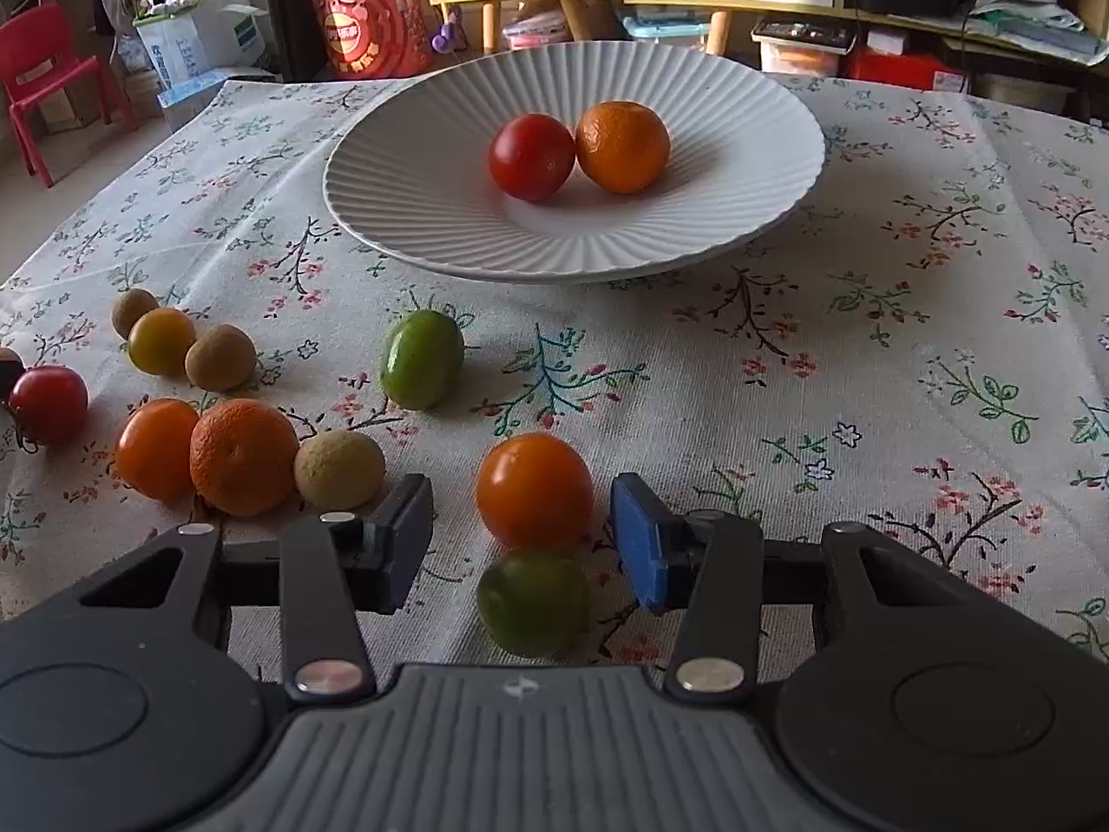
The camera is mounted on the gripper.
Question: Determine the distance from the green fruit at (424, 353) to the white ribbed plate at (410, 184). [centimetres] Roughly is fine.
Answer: 10 cm

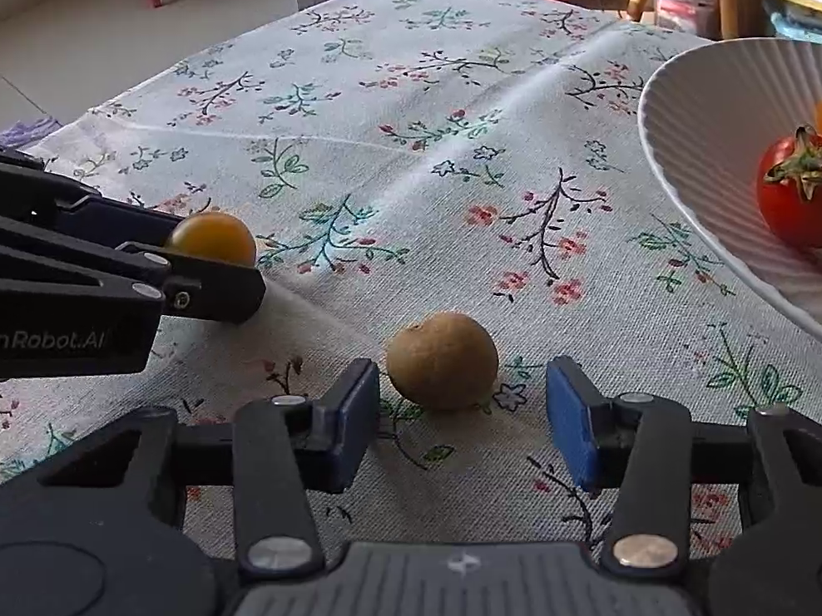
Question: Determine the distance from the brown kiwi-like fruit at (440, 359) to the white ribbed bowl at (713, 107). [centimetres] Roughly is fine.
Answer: 14 cm

